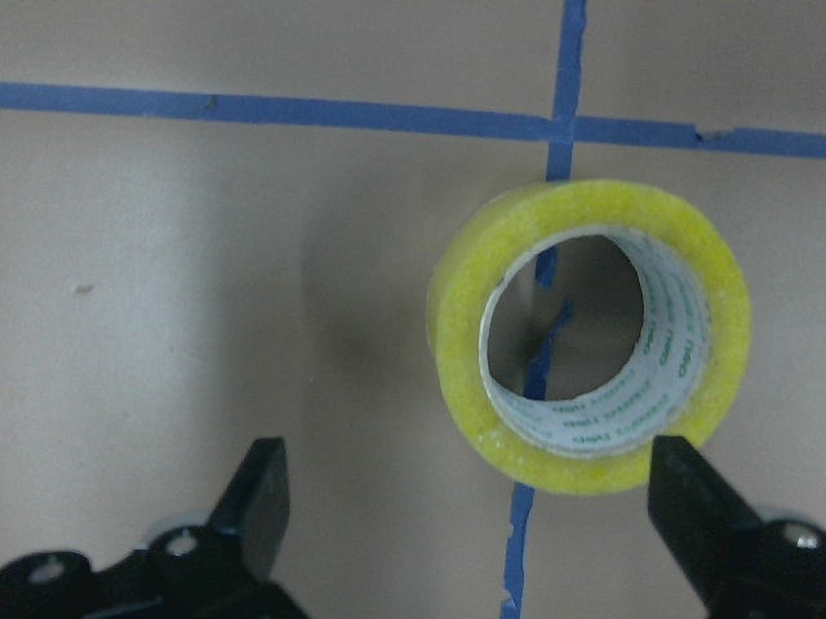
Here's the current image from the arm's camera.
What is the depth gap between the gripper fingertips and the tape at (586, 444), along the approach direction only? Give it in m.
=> Roughly 0.063 m.
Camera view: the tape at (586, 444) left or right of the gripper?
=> Right.
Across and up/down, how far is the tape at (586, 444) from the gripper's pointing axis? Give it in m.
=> 0.048 m to the right; 0.025 m down.
